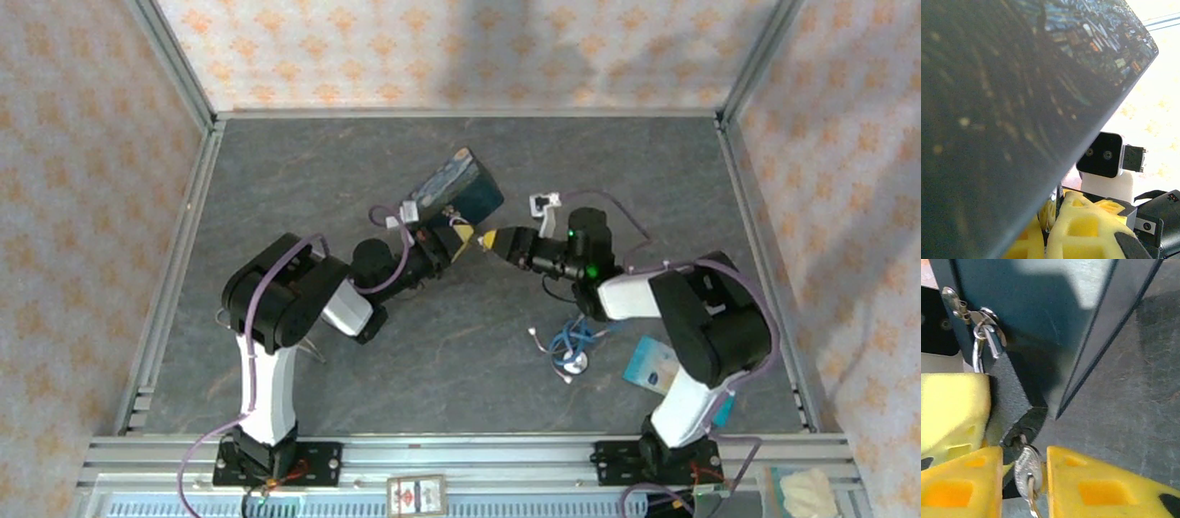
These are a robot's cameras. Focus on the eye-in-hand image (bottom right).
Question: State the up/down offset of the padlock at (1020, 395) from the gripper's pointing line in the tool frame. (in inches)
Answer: 0.5 up

